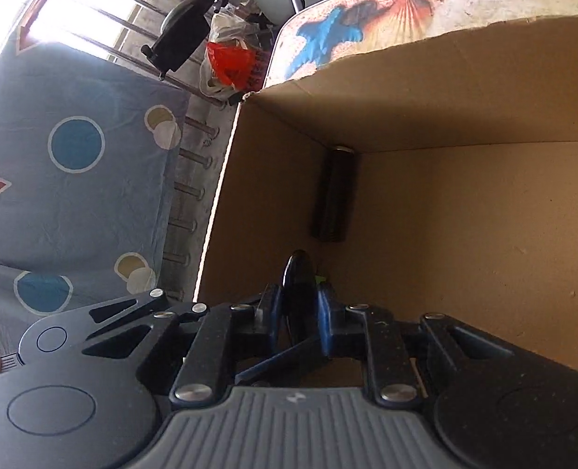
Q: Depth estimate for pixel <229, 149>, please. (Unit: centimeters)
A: 23.1 cm
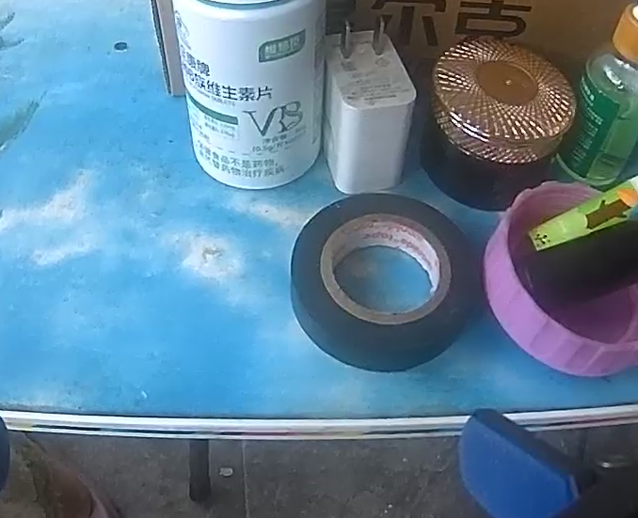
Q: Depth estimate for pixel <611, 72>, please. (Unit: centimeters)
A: 25.5 cm
